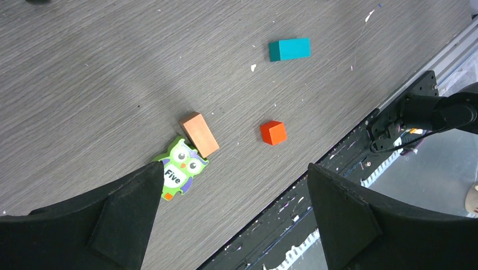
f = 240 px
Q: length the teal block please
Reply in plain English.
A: Along its longest axis, the teal block measures 5.6 centimeters.
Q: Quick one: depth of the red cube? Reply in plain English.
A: The image puts the red cube at a depth of 33.1 centimeters.
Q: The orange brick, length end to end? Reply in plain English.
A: In real life, the orange brick is about 5.3 centimeters long.
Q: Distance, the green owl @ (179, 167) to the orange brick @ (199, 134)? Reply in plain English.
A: The green owl and the orange brick sit about 4.7 centimeters from each other.
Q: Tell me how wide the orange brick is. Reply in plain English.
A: The span of the orange brick from edge to edge is 2.6 centimeters.
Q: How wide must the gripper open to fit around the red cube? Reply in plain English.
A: Edge to edge, the red cube spans 3.5 centimeters.
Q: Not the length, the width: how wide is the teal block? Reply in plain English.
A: The width of the teal block is 2.5 centimeters.
